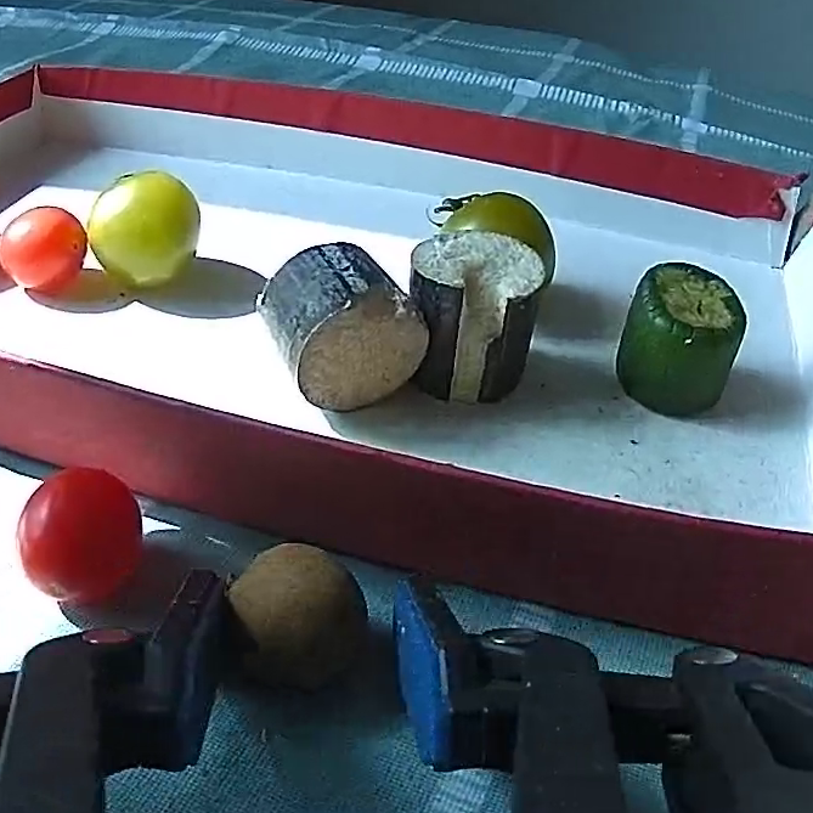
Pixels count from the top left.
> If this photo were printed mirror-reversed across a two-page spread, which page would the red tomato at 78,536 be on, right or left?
Right
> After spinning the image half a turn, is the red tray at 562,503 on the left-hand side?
Yes
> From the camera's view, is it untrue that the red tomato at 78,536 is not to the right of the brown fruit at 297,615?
No
